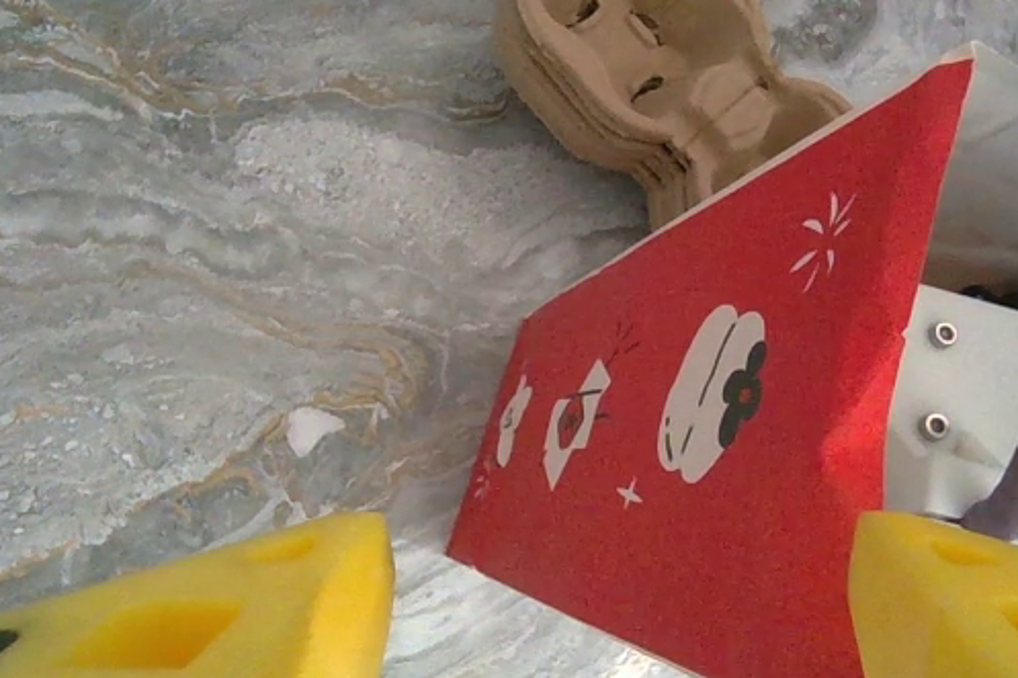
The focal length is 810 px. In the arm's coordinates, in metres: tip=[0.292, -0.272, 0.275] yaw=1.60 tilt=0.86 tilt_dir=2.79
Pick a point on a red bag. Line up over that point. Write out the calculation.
Red bag: pixel (724, 418)
Where the gripper would land: (369, 539)
Error right in the picture ≈ 0.040 m
Error up in the picture ≈ 0.023 m
Picture right, in the arm's axes = (cos(yaw), sin(yaw)) = (cos(1.60), sin(1.60)) = (-0.029, 1.000)
Picture up, in the arm's axes = (-sin(yaw), cos(yaw)) = (-1.000, -0.029)
Move = error right × picture right + error up × picture up = 0.040 × (-0.029, 1.000) + 0.023 × (-1.000, -0.029) = (-0.024, 0.039) m
New position = tip + move = (0.292, -0.272) + (-0.024, 0.039) = (0.268, -0.233) m
Length of the move = √((-0.024)² + 0.039²) = 0.046 m
Already lined up (within 0.02 m)? 0.046 ≥ 0.02, so no
